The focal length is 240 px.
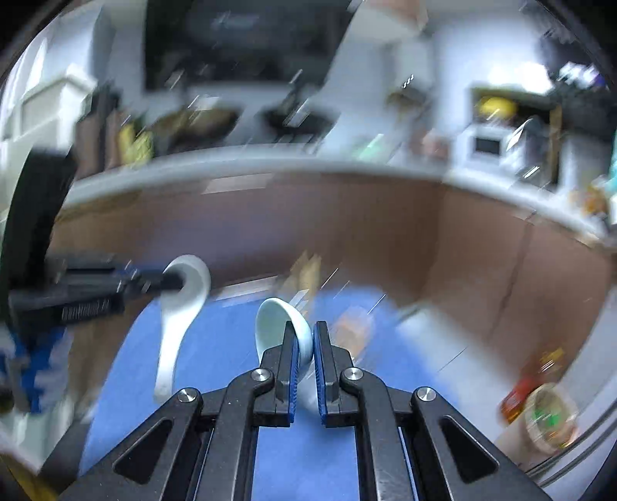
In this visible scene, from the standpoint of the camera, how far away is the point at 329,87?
3.369 feet

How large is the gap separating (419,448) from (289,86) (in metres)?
1.327

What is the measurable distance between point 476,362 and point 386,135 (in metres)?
1.417

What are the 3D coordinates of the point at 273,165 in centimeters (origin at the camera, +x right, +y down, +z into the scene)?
(-8.3, -26.8, 57.5)

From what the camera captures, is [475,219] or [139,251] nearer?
[139,251]

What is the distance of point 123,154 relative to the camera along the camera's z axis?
615 millimetres

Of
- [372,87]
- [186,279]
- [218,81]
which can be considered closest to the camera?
[186,279]

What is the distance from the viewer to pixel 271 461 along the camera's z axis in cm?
22.6

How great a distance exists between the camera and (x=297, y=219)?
2.229ft

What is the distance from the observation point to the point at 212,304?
1.727ft

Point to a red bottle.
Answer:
(516, 397)

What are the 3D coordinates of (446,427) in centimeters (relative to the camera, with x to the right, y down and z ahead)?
(4.4, 5.0, 5.2)

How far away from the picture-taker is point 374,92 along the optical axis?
112.8 cm

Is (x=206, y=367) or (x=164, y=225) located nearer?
(x=206, y=367)

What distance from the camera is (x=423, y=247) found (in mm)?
1011

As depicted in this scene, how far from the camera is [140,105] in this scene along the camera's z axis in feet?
2.261

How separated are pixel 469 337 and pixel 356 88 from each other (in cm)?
149.0
